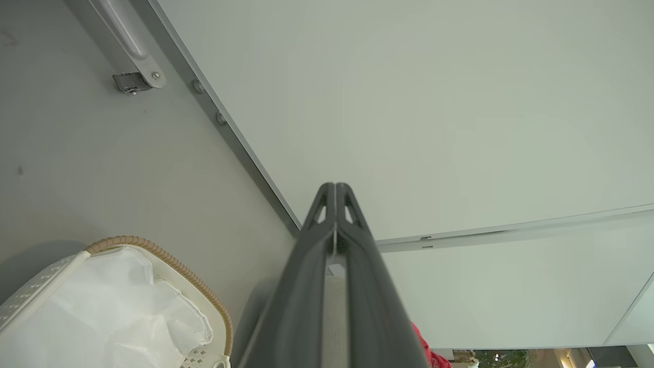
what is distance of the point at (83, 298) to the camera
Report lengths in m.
Roughly 0.324 metres.
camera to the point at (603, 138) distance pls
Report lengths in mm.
Depth: 522 millimetres.
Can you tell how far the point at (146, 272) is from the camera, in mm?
Roughly 363 millimetres from the viewpoint.
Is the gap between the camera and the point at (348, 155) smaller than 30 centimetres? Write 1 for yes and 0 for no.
0
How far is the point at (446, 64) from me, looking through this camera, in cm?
Its depth is about 49.6 centimetres.
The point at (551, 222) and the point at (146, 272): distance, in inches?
It comes to 38.7 inches.
